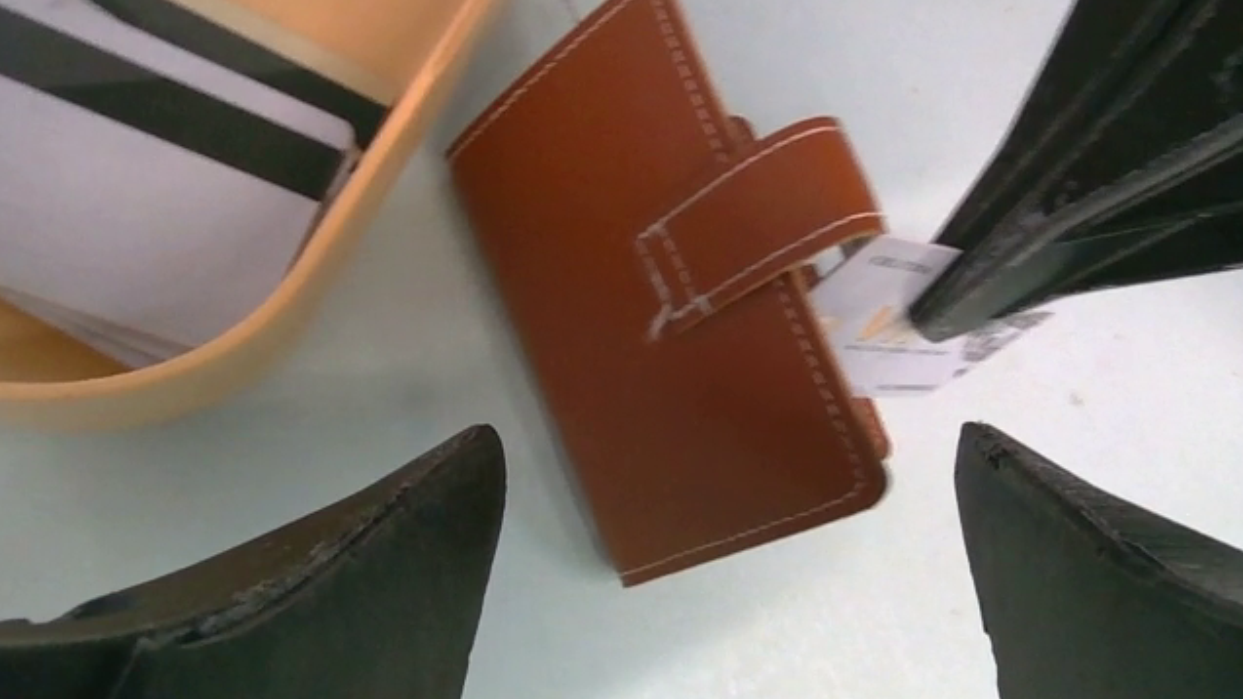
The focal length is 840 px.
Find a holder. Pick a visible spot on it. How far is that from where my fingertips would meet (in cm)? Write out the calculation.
Where the fingertips would meet: at (729, 446), depth ≈ 14.9 cm
Holder: at (668, 344), depth ≈ 15.9 cm
Forward = object depth - fingertip depth = 15.9 - 14.9 = 1.0 cm
Right of the fingertips ≈ -1.2 cm
Down from the fingertips ≈ -1.8 cm
Distance = sqrt(forward^2 + right^2 + down^2) = sqrt(1.0^2 + (-1.2)^2 + (-1.8)^2) = 2.4 cm
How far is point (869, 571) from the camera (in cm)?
22.0
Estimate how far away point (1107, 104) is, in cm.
12.4
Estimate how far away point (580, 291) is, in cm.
17.0
